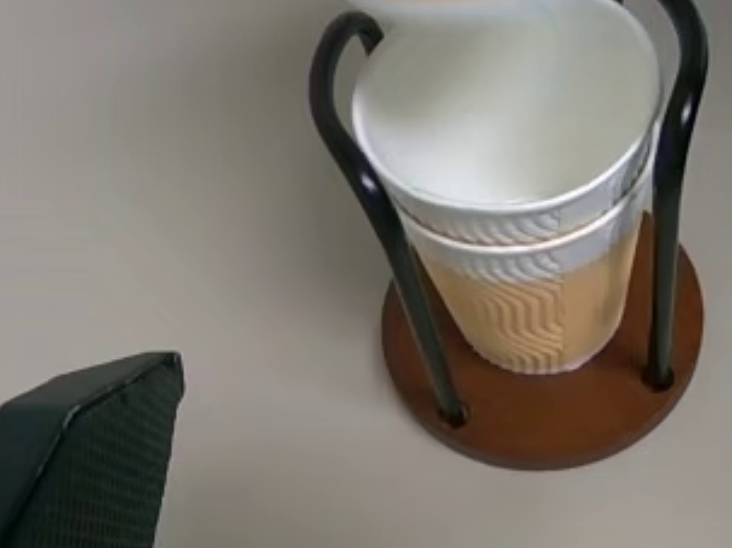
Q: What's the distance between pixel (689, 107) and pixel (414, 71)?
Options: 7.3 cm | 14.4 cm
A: 7.3 cm
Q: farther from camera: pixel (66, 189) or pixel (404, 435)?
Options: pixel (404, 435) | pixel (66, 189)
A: pixel (66, 189)
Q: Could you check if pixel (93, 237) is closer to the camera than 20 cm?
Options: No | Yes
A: No
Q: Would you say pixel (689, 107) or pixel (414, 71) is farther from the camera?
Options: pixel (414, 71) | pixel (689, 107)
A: pixel (414, 71)
